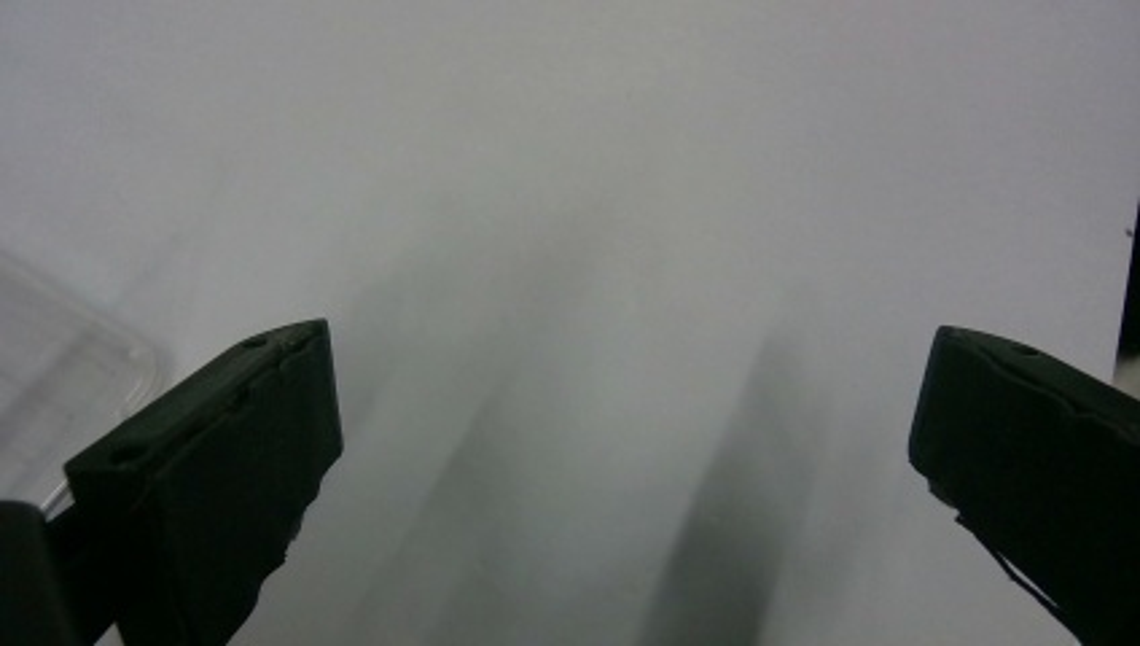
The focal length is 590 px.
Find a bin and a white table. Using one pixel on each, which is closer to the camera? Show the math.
Bin: at (68, 391), depth ≈ 12.4 cm
White table: at (606, 162), depth ≈ 15.8 cm
Depths: 12.4 < 15.8
Closer to the camera: bin
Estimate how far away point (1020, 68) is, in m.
0.185
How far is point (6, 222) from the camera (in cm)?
14.0
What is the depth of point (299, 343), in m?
0.081
